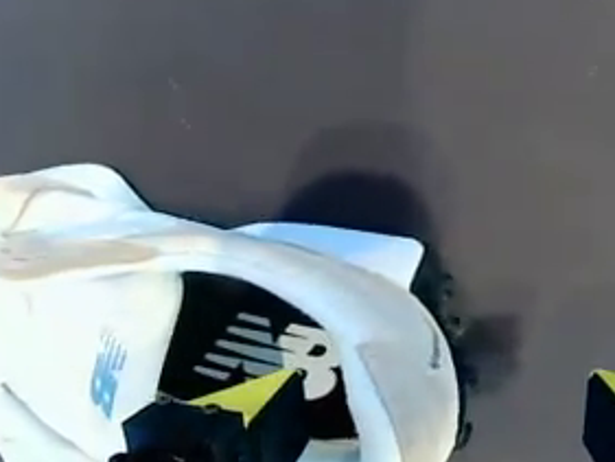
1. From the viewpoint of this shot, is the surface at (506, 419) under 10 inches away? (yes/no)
Yes
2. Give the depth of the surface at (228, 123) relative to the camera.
8.2 inches
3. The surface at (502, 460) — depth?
7.7 inches
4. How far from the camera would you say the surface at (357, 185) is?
7.9 inches
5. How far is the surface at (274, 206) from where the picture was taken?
8.1 inches
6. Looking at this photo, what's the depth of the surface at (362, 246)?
7.0 inches
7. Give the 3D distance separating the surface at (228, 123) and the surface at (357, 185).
2.6 inches
